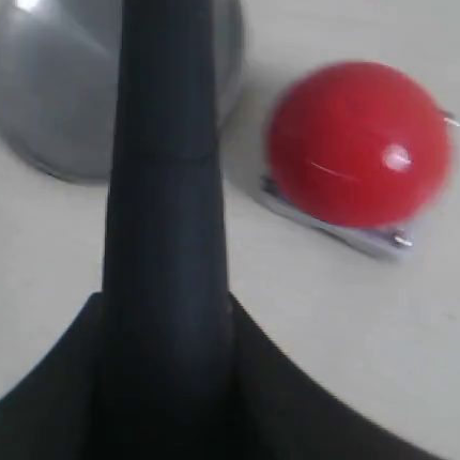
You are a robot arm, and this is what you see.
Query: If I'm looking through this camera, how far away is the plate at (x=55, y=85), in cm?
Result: about 41.0cm
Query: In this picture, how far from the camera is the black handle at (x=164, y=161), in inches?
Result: about 3.6in
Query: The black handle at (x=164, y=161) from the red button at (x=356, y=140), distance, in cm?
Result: about 18.9cm
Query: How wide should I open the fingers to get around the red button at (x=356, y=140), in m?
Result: about 0.091m
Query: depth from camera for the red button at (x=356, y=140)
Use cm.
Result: about 25.3cm
